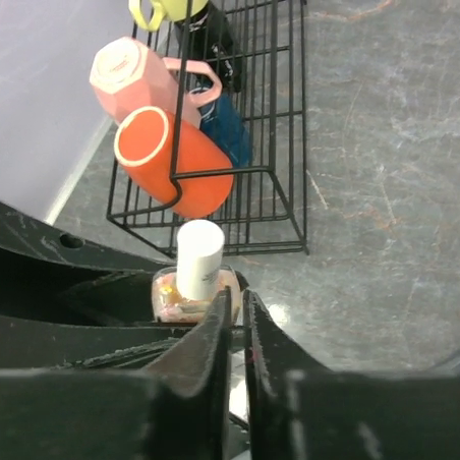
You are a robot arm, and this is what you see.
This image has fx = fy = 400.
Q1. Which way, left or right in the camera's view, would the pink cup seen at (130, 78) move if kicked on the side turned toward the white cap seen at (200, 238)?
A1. left

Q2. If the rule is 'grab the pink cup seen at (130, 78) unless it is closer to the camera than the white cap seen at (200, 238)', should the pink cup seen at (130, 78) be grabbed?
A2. yes

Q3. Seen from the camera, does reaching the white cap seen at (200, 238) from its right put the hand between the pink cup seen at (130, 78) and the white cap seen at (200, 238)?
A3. no

